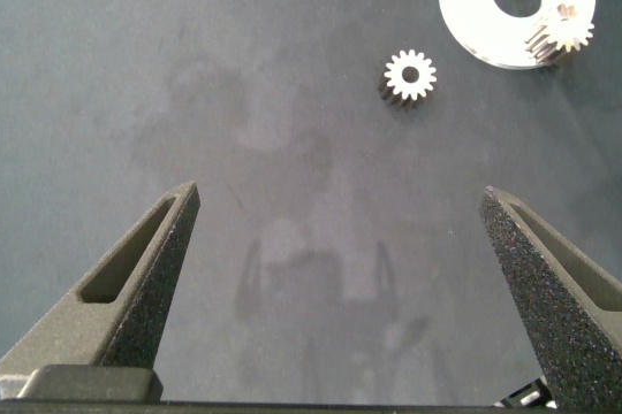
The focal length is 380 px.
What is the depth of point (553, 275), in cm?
8.6
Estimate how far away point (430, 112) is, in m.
0.325
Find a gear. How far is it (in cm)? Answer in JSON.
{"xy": [407, 81], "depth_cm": 31.3}
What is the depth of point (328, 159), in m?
0.318
